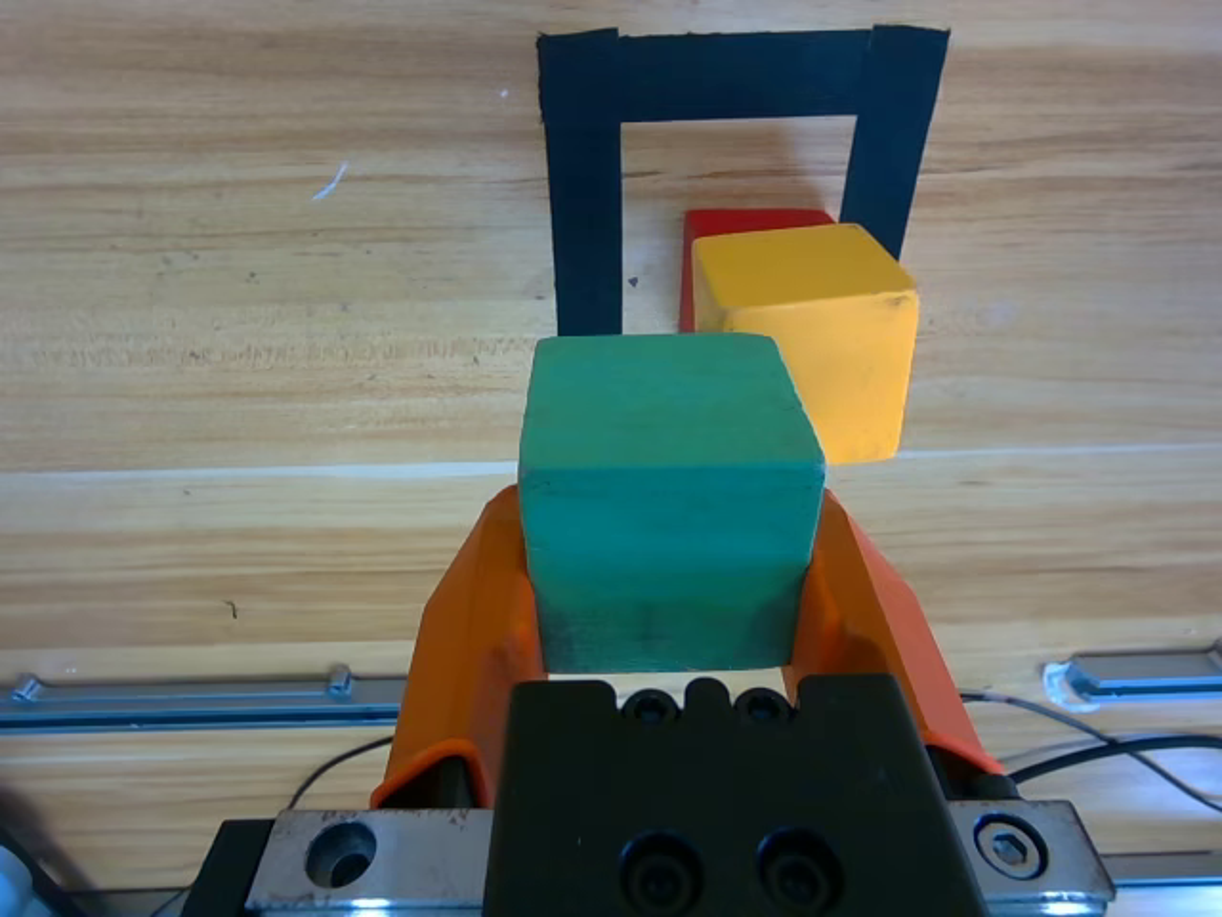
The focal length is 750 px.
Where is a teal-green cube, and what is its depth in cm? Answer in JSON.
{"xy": [673, 463], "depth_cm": 9.8}
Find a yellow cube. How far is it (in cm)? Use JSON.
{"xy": [825, 291], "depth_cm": 14.4}
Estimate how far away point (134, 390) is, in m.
0.240
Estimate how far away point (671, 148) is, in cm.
20.0
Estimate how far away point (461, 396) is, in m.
0.245
